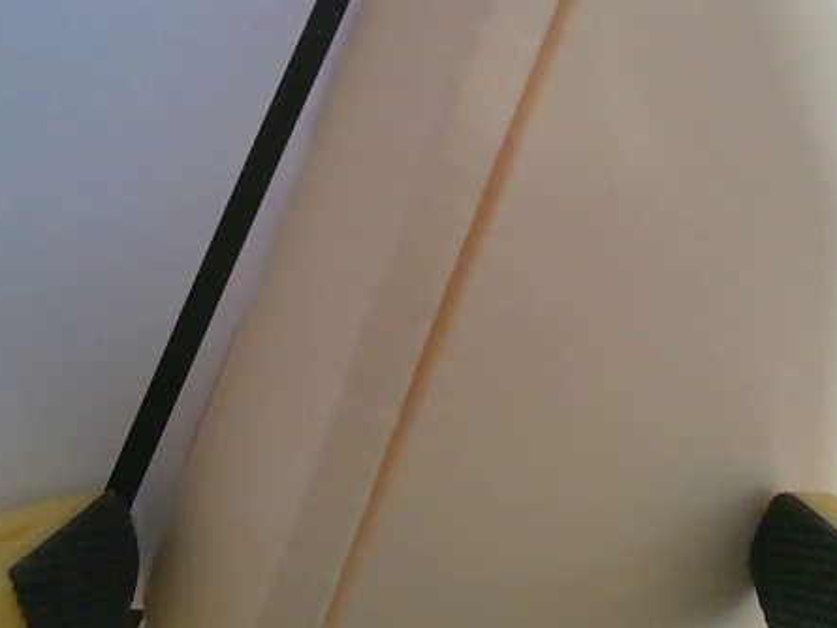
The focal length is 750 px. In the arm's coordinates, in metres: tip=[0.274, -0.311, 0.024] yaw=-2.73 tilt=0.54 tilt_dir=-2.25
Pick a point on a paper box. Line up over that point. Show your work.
Paper box: pixel (627, 275)
Going straight down, the gripper lands at: (445, 530)
Error right in the image ~ 0.011 m
Error up in the image ~ 0.036 m
Image right, in the arm's axes = (cos(yaw), sin(yaw)) = (cos(-2.73), sin(-2.73)) = (-0.916, -0.400)
Image up, in the arm's axes = (-sin(yaw), cos(yaw)) = (0.400, -0.916)
Move = error right * image right + error up * image up = 0.011 * (-0.916, -0.400) + 0.036 * (0.400, -0.916) = (0.004, -0.037) m
Target = tip + move = (0.274, -0.311) + (0.004, -0.037) = (0.278, -0.348) m
Distance to move = sqrt(0.004**2 + (-0.037)**2) = 0.037 m
Lined up before moving (within 0.02 m)? 0.037 >= 0.02, so no
